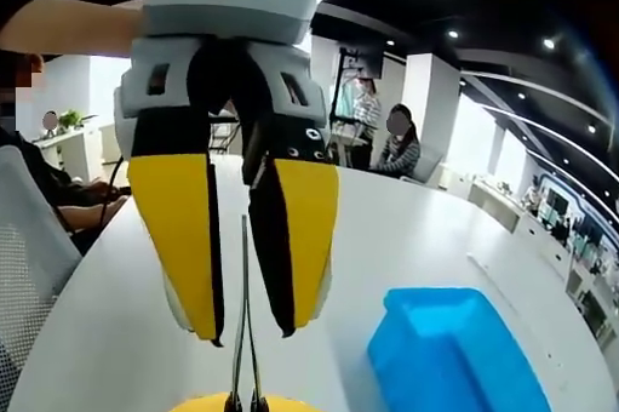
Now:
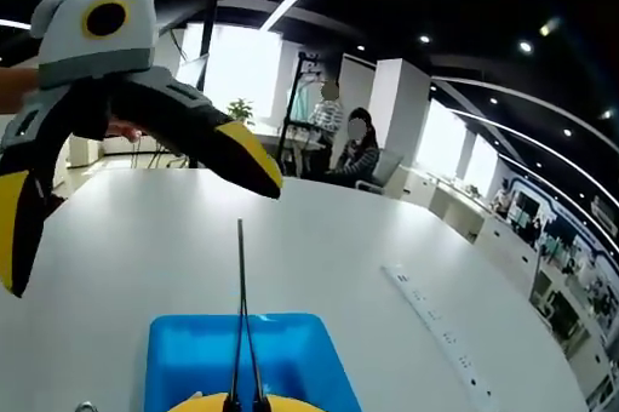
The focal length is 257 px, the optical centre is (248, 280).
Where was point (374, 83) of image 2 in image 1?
[406, 77]
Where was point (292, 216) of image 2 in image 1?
[387, 207]
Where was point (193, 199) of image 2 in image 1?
hidden
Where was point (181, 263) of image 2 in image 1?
hidden
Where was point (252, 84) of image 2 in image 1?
hidden
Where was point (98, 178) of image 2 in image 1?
hidden
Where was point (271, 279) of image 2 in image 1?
[404, 264]
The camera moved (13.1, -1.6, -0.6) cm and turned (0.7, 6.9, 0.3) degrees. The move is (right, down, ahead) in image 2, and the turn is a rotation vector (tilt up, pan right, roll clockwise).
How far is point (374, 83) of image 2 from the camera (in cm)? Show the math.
Same point in image 1: (406, 77)
Lens distortion: too large to triangulate
Depth by eye: about 290.5 cm
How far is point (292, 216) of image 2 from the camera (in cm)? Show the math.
Same point in image 1: (387, 207)
Lens distortion: too large to triangulate
Depth by eye: about 46.5 cm
